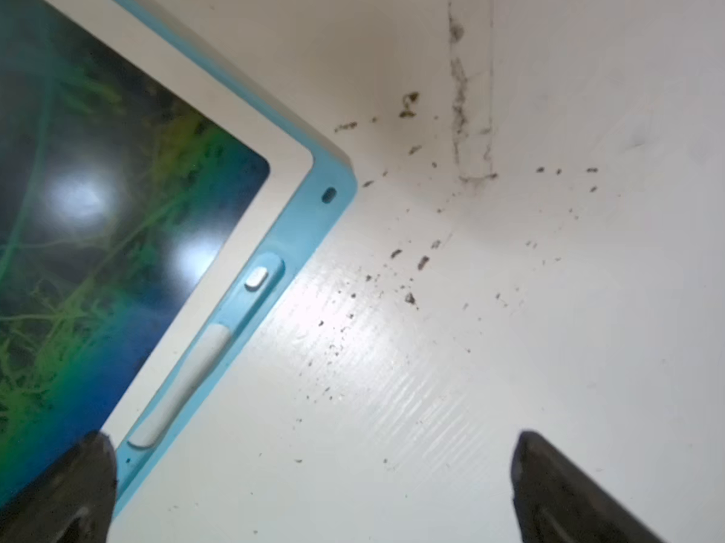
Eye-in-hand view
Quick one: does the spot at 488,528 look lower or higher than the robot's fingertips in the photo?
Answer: lower
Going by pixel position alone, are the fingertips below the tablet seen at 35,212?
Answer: yes
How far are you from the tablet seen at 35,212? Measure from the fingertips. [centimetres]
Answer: 9.3 centimeters
